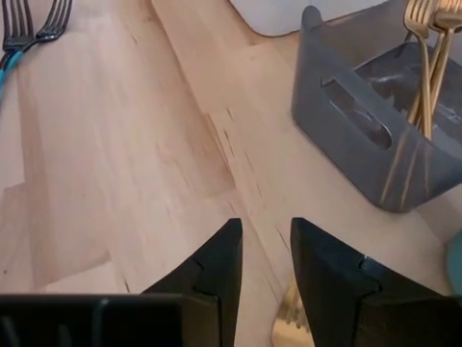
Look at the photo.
Prompt: Relative to the grey bin at (388, 145), is steering to the left a move toward or away from it?
[a] toward
[b] away from
Response: [b]

Prompt: If a spotlight crossed the photo starting at the right edge, would it light the grey bin at (388, 145) after or before lighting the centre?
[a] after
[b] before
Response: [b]

